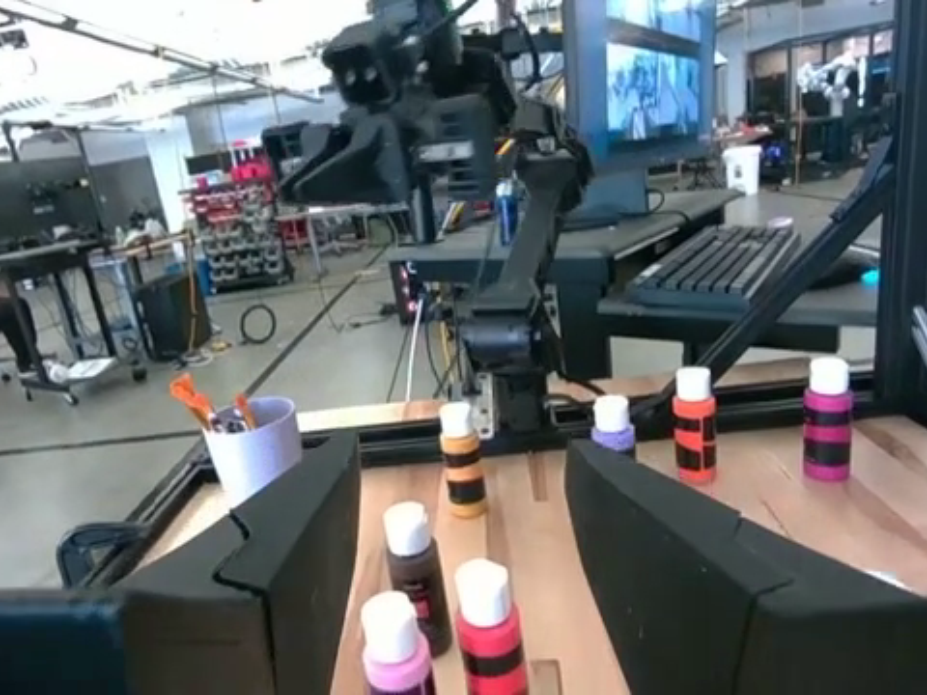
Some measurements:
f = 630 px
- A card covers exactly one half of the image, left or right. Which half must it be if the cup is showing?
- right
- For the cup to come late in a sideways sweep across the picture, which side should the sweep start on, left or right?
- right
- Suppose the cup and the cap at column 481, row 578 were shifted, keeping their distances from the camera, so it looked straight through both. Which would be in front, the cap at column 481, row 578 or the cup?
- the cap
